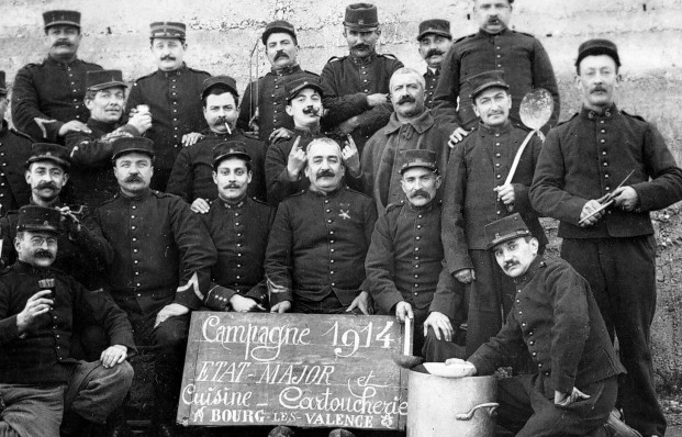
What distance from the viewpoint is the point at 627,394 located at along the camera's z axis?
5.74 m

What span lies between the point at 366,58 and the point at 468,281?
223cm

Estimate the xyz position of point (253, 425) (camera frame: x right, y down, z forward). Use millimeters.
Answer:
(-552, 1300, 5901)

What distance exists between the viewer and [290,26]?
24.0 feet

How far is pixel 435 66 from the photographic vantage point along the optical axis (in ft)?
24.1

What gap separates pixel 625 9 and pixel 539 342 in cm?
364

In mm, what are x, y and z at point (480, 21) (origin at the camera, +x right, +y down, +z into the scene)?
(979, -1385, 6663)

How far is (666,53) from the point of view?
7777 millimetres

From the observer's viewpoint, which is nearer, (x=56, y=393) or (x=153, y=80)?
(x=56, y=393)

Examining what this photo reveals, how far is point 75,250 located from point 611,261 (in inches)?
134

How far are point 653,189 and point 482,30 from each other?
1.78 metres

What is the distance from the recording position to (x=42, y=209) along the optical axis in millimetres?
5771

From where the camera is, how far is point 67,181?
6680 mm

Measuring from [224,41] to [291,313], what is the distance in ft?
10.2

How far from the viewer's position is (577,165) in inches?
228

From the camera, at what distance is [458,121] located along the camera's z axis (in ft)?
21.8

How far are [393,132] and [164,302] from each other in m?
1.98

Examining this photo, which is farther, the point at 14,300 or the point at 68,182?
the point at 68,182

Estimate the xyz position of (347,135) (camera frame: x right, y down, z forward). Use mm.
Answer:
(47, -597, 6801)

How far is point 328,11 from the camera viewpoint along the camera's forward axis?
8183mm

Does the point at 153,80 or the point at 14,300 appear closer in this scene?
the point at 14,300
